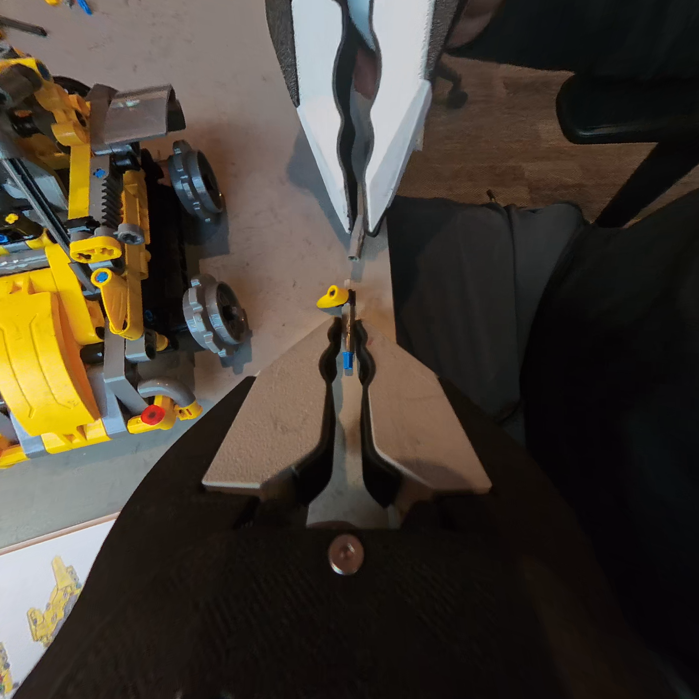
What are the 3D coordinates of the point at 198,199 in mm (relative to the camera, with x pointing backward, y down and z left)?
(-152, -78, 78)

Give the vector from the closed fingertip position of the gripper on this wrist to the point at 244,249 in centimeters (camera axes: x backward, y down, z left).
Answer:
(-2.2, -4.4, 6.2)

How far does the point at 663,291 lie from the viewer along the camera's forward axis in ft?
0.537

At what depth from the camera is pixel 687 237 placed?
0.171 metres

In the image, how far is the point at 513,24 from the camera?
206mm

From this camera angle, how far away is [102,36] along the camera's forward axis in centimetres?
22.2

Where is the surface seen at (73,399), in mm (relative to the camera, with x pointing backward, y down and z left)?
(-110, 19, 104)

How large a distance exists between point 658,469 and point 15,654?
11.94 inches

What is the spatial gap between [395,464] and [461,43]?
26.3 cm

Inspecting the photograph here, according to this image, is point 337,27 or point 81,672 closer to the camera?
point 81,672

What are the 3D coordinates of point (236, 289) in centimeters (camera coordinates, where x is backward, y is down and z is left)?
(-16.7, -3.4, 6.5)

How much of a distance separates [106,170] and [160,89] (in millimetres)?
45

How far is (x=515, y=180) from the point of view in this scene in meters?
1.024

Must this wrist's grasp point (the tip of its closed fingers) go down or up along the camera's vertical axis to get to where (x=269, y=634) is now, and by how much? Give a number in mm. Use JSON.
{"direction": "down", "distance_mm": 55}

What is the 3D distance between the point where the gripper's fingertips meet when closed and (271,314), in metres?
0.045

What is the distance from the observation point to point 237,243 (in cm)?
17.5

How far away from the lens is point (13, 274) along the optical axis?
11.1 centimetres

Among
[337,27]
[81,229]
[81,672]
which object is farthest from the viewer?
[337,27]

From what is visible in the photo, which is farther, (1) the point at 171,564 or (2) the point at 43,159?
(2) the point at 43,159

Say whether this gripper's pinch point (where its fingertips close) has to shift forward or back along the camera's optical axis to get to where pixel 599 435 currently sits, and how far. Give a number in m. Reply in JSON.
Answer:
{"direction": "forward", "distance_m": 0.028}

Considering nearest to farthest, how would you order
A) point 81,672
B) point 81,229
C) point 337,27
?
point 81,672 → point 81,229 → point 337,27

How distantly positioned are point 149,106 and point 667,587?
343mm

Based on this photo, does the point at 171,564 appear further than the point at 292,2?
No

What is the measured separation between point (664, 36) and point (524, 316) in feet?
0.698

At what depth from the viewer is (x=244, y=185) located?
186mm

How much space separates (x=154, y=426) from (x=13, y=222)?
0.284 feet

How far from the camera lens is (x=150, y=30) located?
0.736ft
